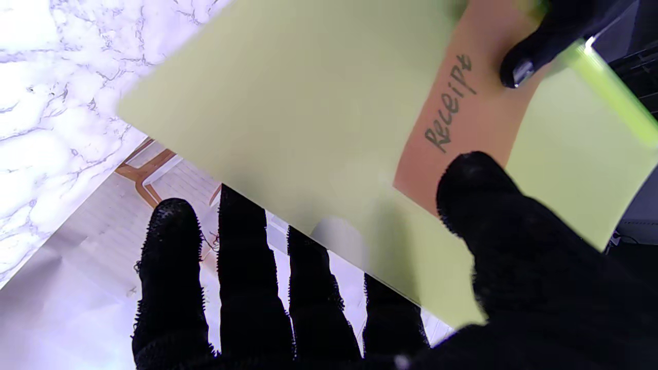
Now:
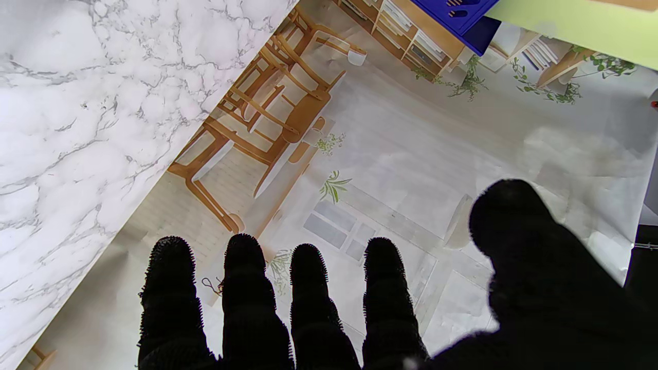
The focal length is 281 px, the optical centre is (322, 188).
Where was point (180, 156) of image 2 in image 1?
[131, 158]
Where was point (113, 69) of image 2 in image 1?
[67, 55]
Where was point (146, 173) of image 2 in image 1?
[91, 170]
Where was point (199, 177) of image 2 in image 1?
[151, 181]
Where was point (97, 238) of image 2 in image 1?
[27, 238]
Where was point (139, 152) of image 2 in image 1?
[86, 147]
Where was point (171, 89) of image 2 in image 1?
[128, 84]
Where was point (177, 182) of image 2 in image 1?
[126, 185]
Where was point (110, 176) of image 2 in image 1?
[51, 169]
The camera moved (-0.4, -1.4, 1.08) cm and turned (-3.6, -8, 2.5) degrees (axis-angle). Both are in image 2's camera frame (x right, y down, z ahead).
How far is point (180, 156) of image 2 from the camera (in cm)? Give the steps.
In image 1: (131, 158)
Lens distortion: small
Corrected for the turn = (131, 158) rotated by (3.6, 8, -2.5) degrees = (181, 150)
Disparity in y = 150 − 156 = -6 px, too small to triangulate
Depth by eye ≈ 57.5 cm
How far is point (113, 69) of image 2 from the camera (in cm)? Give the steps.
In image 1: (67, 55)
Lens distortion: small
Corrected for the turn = (67, 55) rotated by (3.6, 8, -2.5) degrees = (120, 58)
Disparity in y = 58 − 69 = -11 px
Pixels from centre = 58 − 188 = -130 px
Depth = (focal length × move down − pixels from centre × move ahead) ÷ disparity = (281 × (-1.4) − (-130) × 1.08) ÷ (-11) = (-393.4 − (-140.4)) ÷ (-11) = -253 ÷ (-11) = 23.0 cm
